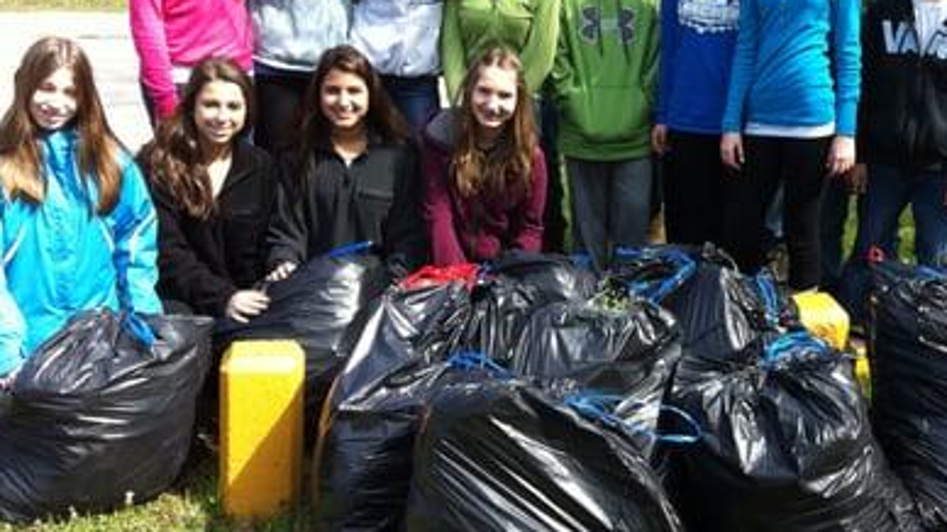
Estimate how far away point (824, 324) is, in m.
3.236
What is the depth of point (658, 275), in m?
3.303
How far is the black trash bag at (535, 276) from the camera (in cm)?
326.4
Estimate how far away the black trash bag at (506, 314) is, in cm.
294.5
